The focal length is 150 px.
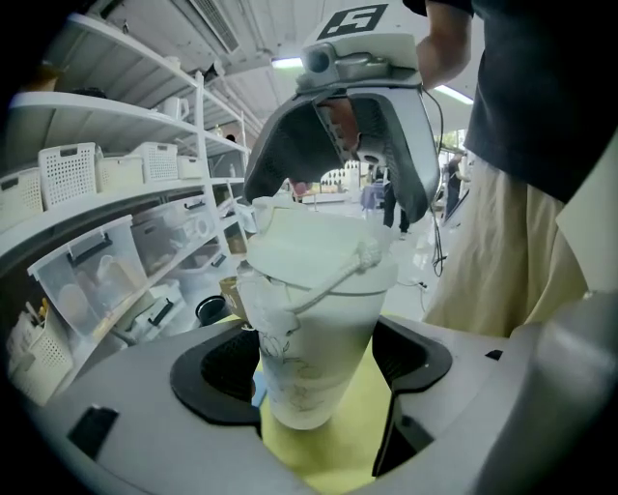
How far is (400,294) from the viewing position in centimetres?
127.5

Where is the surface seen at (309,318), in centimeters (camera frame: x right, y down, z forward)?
(-0.3, 4.0, 7.6)

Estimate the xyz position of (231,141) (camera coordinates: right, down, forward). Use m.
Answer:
(-0.916, -1.153, 1.286)

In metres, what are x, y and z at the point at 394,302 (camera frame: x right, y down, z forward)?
(0.740, 0.519, 1.205)

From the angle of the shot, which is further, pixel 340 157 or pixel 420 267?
pixel 420 267

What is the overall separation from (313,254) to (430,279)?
188.6 cm

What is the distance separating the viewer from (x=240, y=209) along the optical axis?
154.3cm

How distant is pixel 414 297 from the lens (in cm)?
121.4

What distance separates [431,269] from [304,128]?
81.45 inches

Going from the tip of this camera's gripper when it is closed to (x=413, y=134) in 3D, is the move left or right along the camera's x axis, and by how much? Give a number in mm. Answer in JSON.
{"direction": "right", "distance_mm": 40}

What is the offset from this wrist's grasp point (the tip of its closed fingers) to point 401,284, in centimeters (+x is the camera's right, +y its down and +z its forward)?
(90.7, 35.6, 127.3)

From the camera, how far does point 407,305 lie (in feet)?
3.75

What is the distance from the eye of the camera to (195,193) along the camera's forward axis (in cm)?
101.6

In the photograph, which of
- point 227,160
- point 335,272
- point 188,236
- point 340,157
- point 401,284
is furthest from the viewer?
point 227,160

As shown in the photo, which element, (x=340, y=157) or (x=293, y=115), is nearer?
(x=293, y=115)

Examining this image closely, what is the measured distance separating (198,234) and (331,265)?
3.635 ft

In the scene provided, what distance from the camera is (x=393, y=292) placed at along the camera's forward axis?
1.31 m

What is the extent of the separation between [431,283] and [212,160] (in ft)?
10.40

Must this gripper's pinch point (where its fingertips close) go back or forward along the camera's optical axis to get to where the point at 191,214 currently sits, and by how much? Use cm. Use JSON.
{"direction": "forward", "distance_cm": 65.3}

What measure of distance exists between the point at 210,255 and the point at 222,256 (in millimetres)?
215

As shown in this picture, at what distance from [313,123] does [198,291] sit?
3.920 ft

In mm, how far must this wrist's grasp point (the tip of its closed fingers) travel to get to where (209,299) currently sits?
1091

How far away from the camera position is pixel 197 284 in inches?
33.97

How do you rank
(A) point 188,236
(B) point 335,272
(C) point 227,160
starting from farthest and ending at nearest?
(C) point 227,160
(A) point 188,236
(B) point 335,272

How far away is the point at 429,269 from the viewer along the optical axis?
5.005ft

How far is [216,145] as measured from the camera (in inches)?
47.96
